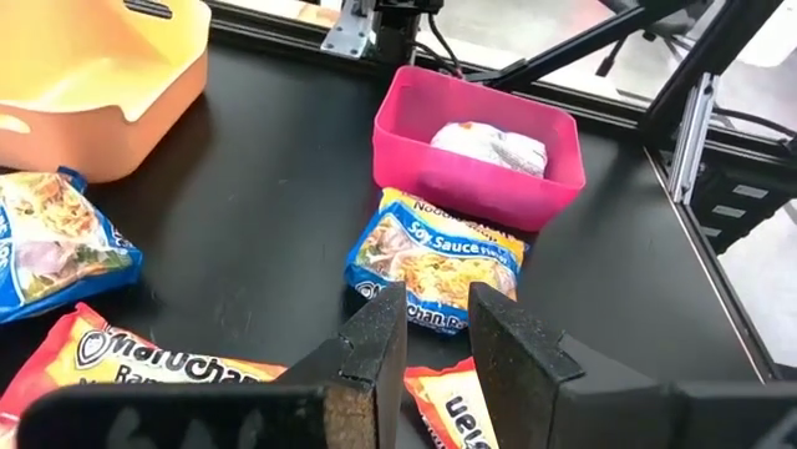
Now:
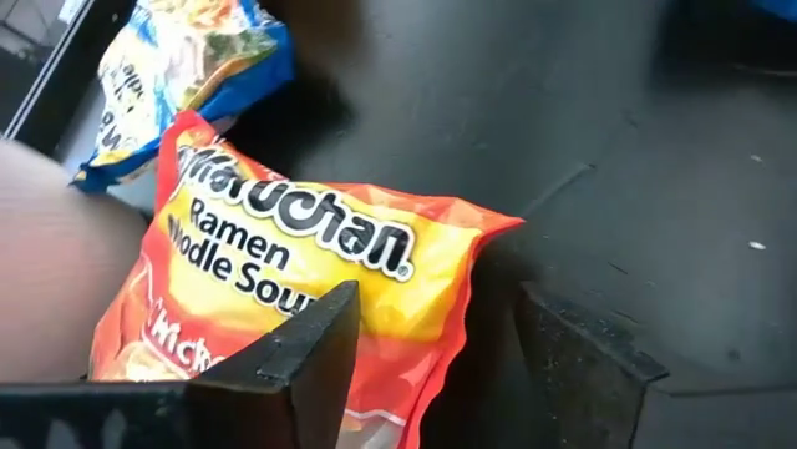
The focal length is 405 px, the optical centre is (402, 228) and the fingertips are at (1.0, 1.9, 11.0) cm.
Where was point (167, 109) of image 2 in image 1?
[11, 286]
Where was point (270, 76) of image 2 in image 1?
[119, 279]
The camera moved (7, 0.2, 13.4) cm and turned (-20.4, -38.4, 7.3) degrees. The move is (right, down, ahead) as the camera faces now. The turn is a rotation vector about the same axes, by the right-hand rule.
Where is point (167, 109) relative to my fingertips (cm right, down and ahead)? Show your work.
Same point in image 1: (11, 286)
Lens distortion: small
Corrected for the turn = (11, 286) rotated by (20.4, 38.4, -7.3) degrees = (362, 161)
Disparity in x = 362 - 167 = 195 px
Pixels from centre = 362 - 402 = -40 px
Depth = (focal length * move right - pixels from centre * move ahead) / disparity = (405 * 7 - (-40) * 13.4) / 195 = (2835 - (-536)) / 195 = 3371 / 195 = 17.3 cm
Right of the camera = (x - centre x) * depth / focal length = (167 - 402) * 17.3 / 405 = -10.0 cm
Down from the camera = (y - centre y) * depth / focal length = (109 - 228) * 17.3 / 405 = -5.1 cm
Offset = (right, down, depth) - fingertips = (-10.0, -5.1, 17.3) - (1.0, 1.9, 11.0) = (-11.0, -7.0, 6.3) cm
Between the fingers? no
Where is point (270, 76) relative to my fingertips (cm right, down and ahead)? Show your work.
Same point in image 1: (119, 279)
Lens distortion: small
Corrected for the turn = (119, 279) rotated by (20.4, 38.4, -7.3) degrees = (425, 146)
Disparity in x = 425 - 270 = 155 px
Pixels from centre = 425 - 402 = 23 px
Depth = (focal length * move right - pixels from centre * move ahead) / disparity = (405 * 7 - 23 * 13.4) / 155 = (2835 - 308.2) / 155 = 2526.8 / 155 = 16.3 cm
Right of the camera = (x - centre x) * depth / focal length = (270 - 402) * 16.3 / 405 = -5.3 cm
Down from the camera = (y - centre y) * depth / focal length = (76 - 228) * 16.3 / 405 = -6.1 cm
Offset = (right, down, depth) - fingertips = (-5.3, -6.1, 16.3) - (1.0, 1.9, 11.0) = (-6.3, -8.0, 5.3) cm
Between the fingers? no
